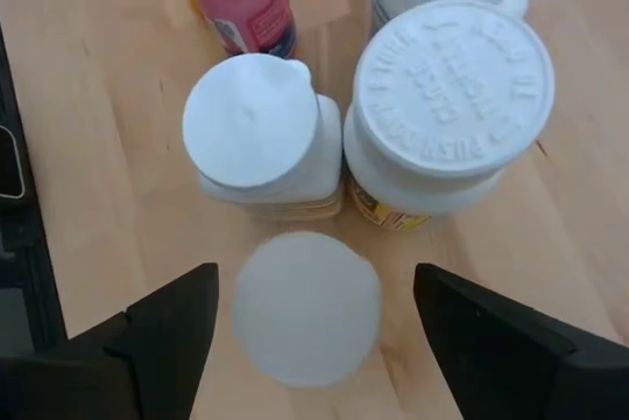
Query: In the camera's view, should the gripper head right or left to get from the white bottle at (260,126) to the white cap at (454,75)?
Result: right
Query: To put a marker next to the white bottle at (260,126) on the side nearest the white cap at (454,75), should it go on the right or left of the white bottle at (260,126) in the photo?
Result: right
